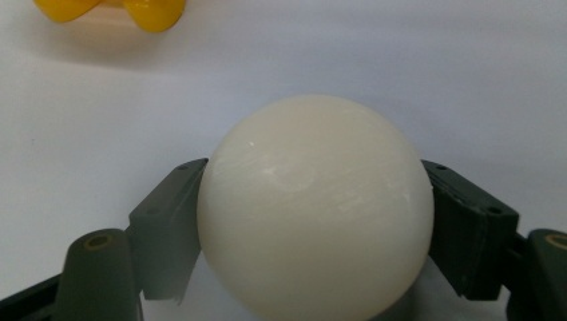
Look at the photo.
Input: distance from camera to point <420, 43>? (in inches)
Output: about 5.0 in
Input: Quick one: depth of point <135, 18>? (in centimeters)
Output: about 14.6 cm
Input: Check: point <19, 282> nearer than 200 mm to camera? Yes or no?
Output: yes
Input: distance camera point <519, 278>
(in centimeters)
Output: about 6.2 cm
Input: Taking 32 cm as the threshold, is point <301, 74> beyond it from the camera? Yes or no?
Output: no
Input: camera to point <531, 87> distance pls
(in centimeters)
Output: about 11.4 cm
